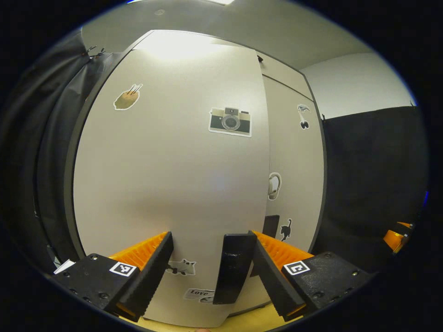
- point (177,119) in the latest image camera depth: 15.2 cm
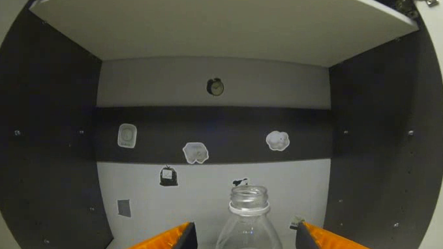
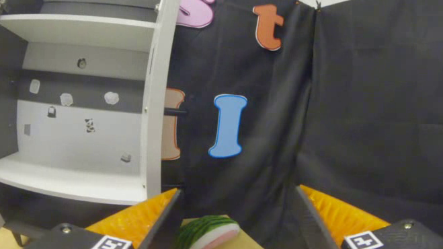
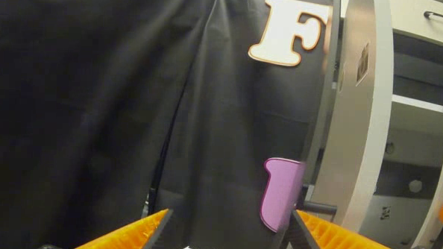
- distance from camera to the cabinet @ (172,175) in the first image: 14.2 cm
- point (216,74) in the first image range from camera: 17.4 cm
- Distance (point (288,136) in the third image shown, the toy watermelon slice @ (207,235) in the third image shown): 66.1 cm
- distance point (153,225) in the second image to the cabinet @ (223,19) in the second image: 42.0 cm
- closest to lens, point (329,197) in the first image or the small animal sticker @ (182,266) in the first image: The small animal sticker @ (182,266) in the first image
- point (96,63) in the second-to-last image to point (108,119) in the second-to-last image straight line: 22.5 cm
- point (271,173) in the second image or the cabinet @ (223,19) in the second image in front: The cabinet @ (223,19) in the second image
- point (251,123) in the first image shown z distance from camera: 17.0 cm
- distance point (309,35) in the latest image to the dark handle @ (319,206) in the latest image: 65.4 cm
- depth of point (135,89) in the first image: 14.7 cm
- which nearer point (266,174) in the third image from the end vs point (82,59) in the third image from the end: Point (82,59) in the third image from the end
